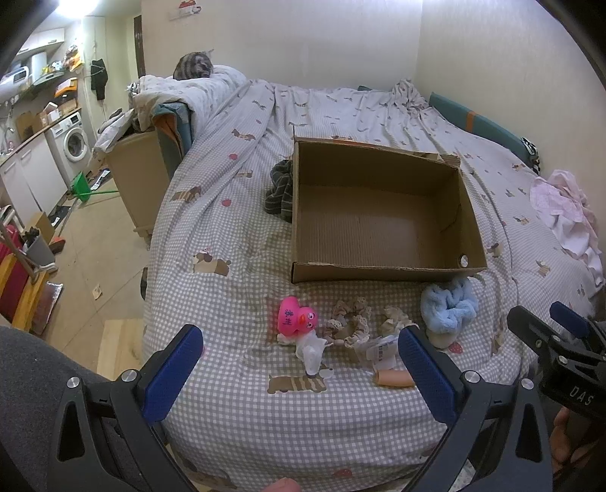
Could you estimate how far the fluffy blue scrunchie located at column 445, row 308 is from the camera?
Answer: 26cm.
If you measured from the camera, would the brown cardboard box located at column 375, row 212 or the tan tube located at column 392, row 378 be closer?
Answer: The tan tube.
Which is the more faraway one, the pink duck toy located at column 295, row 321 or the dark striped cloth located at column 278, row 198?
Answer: The dark striped cloth.
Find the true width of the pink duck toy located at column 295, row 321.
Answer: 4cm.
